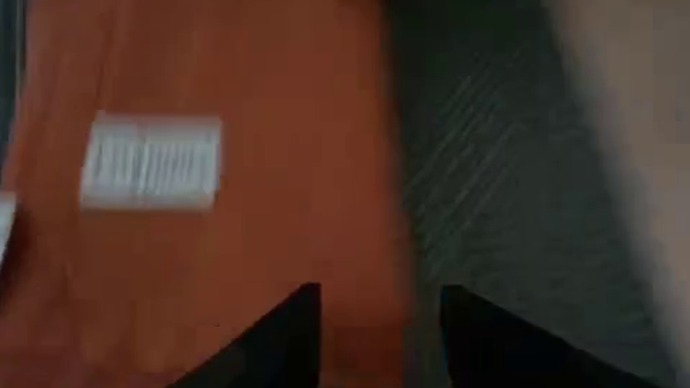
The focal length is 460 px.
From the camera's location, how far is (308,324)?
0.271ft

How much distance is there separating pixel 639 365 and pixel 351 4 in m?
0.162

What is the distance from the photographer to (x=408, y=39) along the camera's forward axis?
19.8 cm

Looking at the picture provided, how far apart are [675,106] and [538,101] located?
5.9 cm

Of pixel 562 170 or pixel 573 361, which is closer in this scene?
pixel 573 361

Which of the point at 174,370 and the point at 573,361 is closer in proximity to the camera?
the point at 573,361

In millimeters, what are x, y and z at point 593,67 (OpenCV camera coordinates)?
(105, -53, 199)

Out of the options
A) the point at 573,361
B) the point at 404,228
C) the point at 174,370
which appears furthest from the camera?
the point at 404,228

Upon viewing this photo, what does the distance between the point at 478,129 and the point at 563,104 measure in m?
0.039

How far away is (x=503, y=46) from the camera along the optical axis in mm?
199

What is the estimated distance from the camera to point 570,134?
7.30 inches

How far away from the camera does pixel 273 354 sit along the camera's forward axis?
67 mm

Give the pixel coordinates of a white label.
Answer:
(151, 164)

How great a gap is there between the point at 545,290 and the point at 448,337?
0.260ft

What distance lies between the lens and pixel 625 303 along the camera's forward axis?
0.163 meters

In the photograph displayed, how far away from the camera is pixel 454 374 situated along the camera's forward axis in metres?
0.095

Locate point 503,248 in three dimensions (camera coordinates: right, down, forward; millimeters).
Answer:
(57, 20, 165)

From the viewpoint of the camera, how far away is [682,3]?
215mm
